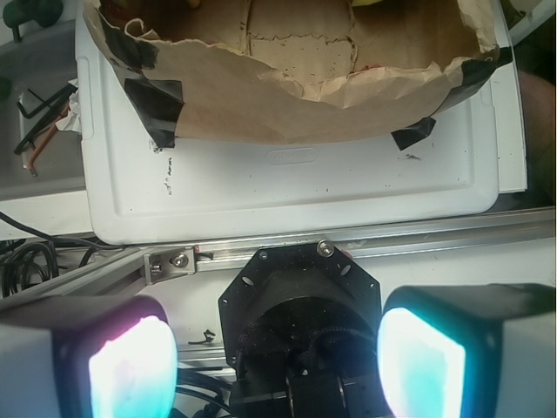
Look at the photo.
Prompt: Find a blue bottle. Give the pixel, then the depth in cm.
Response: This photo doesn't show any blue bottle.

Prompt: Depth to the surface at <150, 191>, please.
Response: 30.9 centimeters

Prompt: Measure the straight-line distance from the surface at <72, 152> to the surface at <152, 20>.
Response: 19.7 centimeters

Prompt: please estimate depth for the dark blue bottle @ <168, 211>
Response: No dark blue bottle in view, so I can't say.

